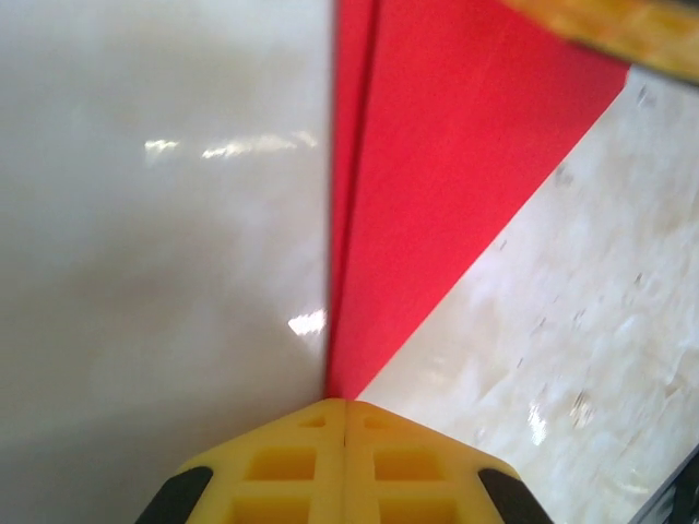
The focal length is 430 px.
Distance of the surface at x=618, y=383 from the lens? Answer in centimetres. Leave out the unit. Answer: 18.2
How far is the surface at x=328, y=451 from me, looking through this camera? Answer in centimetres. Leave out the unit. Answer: 6.9
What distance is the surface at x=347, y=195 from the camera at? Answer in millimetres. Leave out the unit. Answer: 85
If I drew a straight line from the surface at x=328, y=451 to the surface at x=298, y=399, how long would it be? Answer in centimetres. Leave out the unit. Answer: 2.1
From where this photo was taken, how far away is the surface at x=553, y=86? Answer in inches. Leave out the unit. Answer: 4.5
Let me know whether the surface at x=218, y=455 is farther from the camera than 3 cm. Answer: yes
